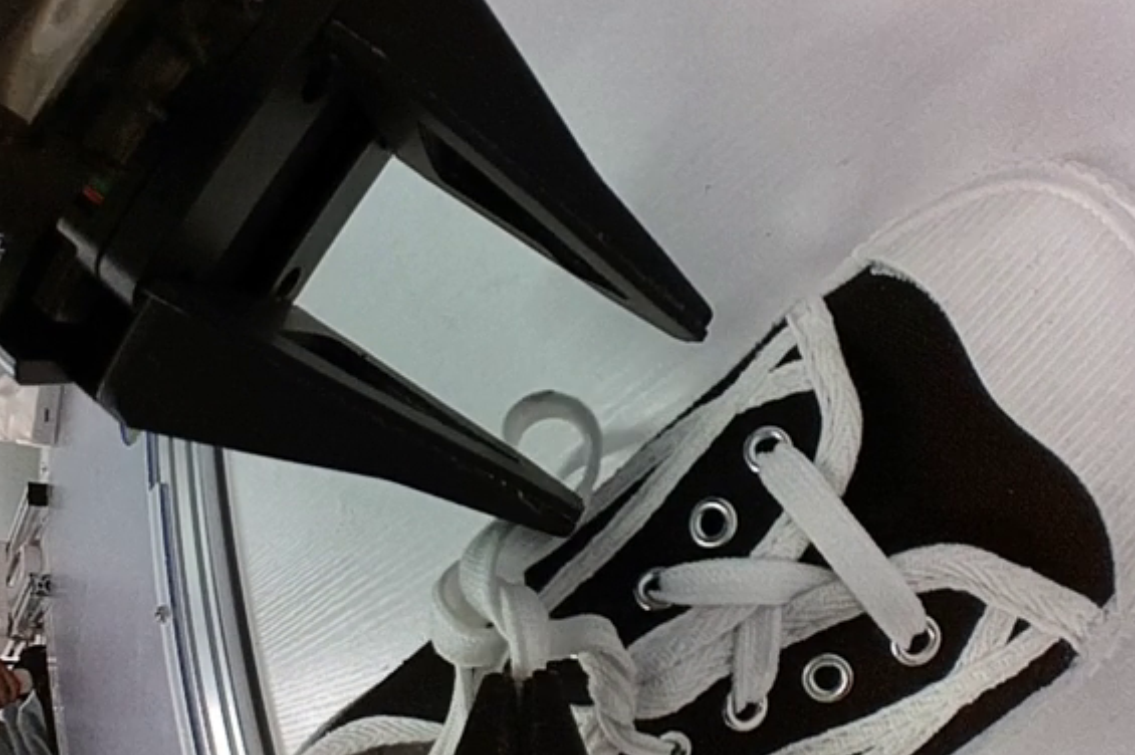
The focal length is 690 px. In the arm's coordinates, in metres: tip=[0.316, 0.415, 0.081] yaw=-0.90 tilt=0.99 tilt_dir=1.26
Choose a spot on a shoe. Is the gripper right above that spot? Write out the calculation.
Shoe: at (902, 531)
Going straight down, the gripper lands at: (581, 682)
Error right in the image ≈ 0.046 m
Error up in the image ≈ 0.021 m
Image right, in the arm's axes = (cos(yaw), sin(yaw)) = (cos(-0.90), sin(-0.90)) = (0.622, -0.783)
Image up, in the arm's axes = (-sin(yaw), cos(yaw)) = (0.783, 0.622)
Move = error right × image right + error up × image up = 0.046 × (0.622, -0.783) + 0.021 × (0.783, 0.622) = (0.045, -0.023) m
Target = tip + move = (0.316, 0.415) + (0.045, -0.023) = (0.361, 0.392) m
Length of the move = √(0.045² + (-0.023)²) = 0.051 m
Lined up (within 0.02 m)? 0.051 ≥ 0.02, so no
